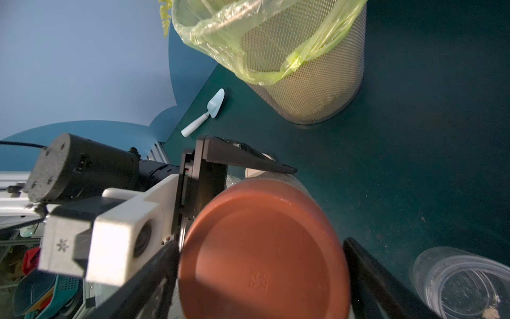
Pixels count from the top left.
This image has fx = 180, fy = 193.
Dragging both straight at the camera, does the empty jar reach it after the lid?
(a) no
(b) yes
(b)
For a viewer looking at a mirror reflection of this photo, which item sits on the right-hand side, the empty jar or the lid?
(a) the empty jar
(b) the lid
(b)
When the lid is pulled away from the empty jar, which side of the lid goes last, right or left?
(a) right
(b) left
(a)
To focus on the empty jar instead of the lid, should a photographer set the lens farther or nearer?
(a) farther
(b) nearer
(a)
